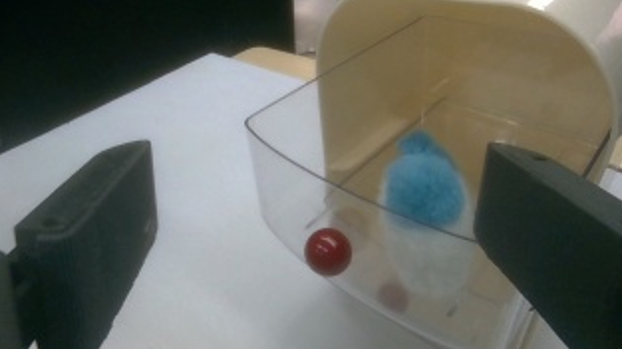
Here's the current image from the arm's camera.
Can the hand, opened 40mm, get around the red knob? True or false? true
